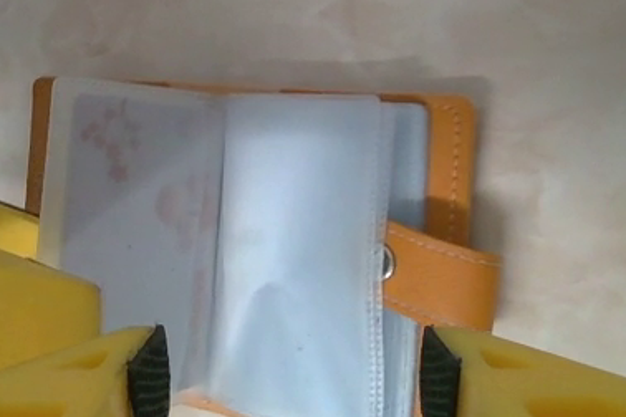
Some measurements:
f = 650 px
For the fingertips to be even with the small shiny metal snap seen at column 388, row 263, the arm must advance 0.065 m.
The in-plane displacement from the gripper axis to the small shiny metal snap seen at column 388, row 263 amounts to 0.024 m right and 0.035 m down.
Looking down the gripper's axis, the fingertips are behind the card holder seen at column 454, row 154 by 0.078 m.
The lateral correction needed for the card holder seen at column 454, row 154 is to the right.
